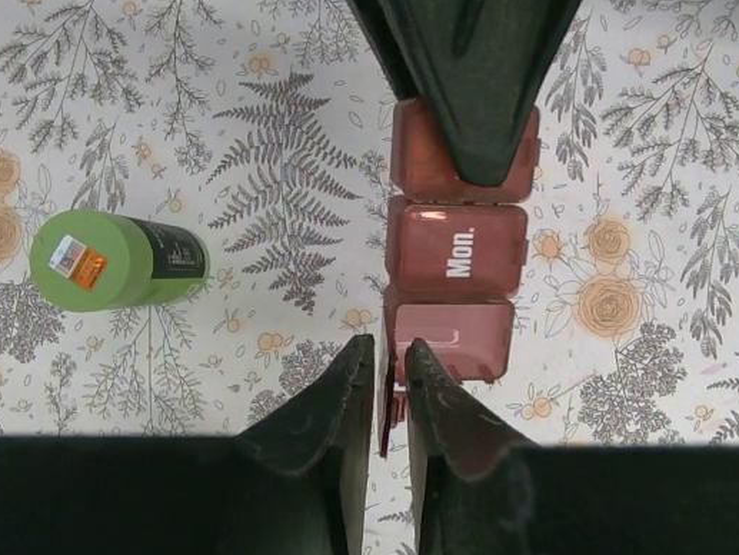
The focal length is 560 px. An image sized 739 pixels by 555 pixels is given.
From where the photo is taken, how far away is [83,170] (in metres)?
0.380

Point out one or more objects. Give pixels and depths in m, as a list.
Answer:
- bright green bottle (115, 262): 0.268 m
- dark-red pill box (453, 235): 0.157 m

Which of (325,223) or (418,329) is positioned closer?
(418,329)

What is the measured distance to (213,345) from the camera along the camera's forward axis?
37.4 centimetres

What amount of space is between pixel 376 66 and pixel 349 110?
0.034 metres

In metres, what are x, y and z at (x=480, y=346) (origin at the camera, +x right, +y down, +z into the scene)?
(0.034, 0.021, 0.170)

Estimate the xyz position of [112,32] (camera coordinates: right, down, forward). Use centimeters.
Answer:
(-17.2, -16.4, 37.8)

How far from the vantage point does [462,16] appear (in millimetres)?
133

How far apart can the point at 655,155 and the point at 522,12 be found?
0.261 meters

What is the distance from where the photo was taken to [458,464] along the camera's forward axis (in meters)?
0.067

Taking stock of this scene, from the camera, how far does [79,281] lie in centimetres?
26.9

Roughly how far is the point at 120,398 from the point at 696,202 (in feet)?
1.312

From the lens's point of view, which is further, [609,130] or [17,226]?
[17,226]

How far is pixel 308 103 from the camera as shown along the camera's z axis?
0.367 metres

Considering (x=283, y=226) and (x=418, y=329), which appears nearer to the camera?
(x=418, y=329)

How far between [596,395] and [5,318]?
39.8 centimetres

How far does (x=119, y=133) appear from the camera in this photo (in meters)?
0.378

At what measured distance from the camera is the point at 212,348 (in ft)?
1.226
